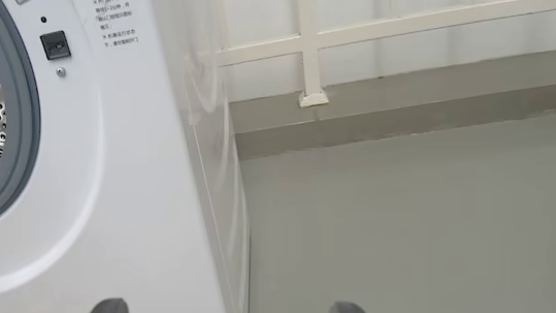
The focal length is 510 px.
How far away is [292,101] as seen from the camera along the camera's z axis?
1.31 meters

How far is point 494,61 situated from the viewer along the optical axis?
1.39 meters

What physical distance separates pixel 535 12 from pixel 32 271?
1.32 metres

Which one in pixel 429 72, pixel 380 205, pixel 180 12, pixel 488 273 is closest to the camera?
pixel 180 12

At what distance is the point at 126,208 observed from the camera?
1.550ft

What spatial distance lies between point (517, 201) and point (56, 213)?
0.76m

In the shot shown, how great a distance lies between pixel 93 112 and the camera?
1.471ft

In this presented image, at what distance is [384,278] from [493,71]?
75.1cm

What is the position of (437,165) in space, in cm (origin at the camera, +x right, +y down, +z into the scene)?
(31.6, 2.1, 107.3)

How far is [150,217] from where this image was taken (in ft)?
1.57

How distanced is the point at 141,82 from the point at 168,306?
245 millimetres

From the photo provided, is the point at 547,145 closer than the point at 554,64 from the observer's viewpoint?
Yes

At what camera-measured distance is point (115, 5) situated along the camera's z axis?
1.305 feet

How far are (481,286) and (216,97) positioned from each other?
455 mm

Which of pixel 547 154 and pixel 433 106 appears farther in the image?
pixel 433 106

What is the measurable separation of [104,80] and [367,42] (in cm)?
105.5

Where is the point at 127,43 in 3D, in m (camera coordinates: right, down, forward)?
(-0.120, -0.090, 0.409)

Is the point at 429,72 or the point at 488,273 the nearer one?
the point at 488,273

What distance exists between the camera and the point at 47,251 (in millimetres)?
507

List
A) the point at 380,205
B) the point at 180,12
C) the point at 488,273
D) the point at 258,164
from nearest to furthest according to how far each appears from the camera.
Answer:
the point at 180,12, the point at 488,273, the point at 380,205, the point at 258,164

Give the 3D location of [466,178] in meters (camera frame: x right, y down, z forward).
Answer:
(0.353, 0.044, 1.017)

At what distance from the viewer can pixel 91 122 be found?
453 millimetres

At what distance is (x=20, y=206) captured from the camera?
0.49 meters
